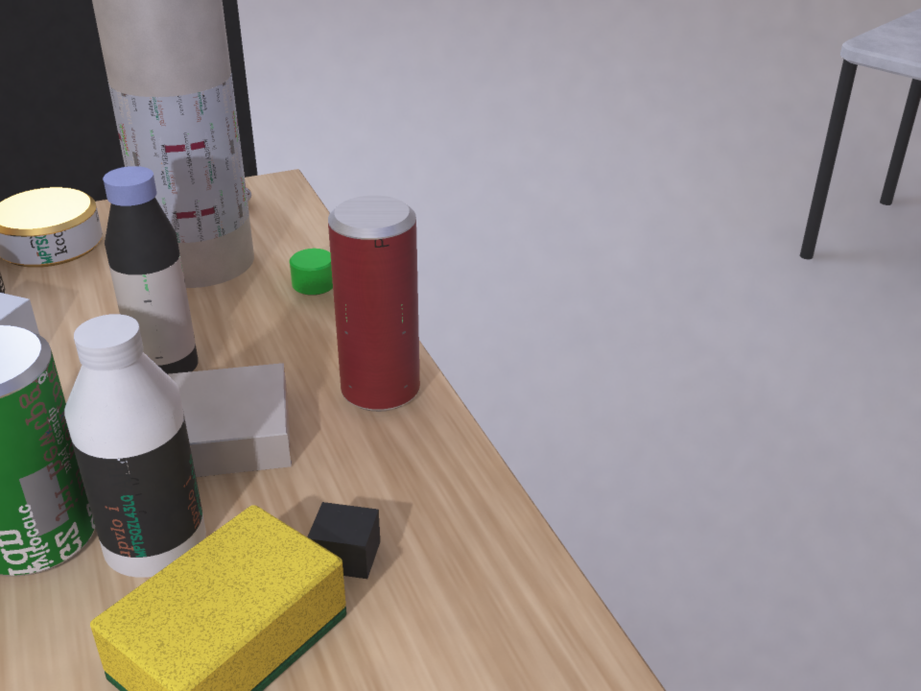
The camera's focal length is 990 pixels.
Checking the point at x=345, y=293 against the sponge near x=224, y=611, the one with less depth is the sponge near x=224, y=611.
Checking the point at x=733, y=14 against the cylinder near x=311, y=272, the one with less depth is the cylinder near x=311, y=272.
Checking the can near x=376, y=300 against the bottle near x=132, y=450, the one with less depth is the bottle.
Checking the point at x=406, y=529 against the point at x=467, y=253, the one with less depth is the point at x=406, y=529.
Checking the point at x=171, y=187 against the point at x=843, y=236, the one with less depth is the point at x=171, y=187.
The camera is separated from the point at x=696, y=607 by 1.336 m.
